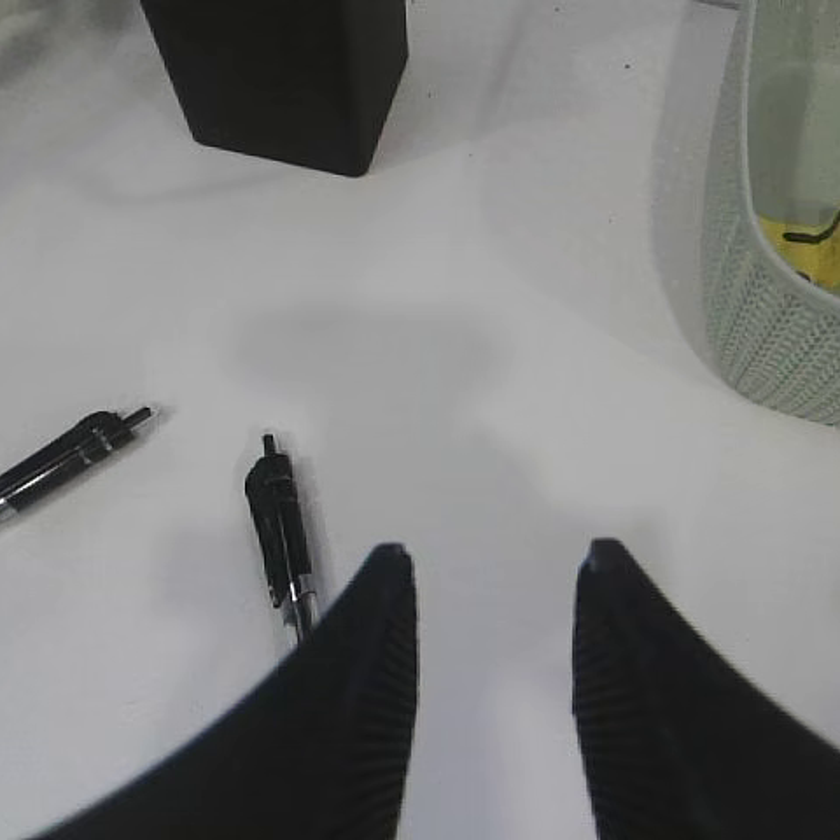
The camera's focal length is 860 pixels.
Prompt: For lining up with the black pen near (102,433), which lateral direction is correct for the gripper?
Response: left

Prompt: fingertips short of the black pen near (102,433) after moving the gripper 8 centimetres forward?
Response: yes

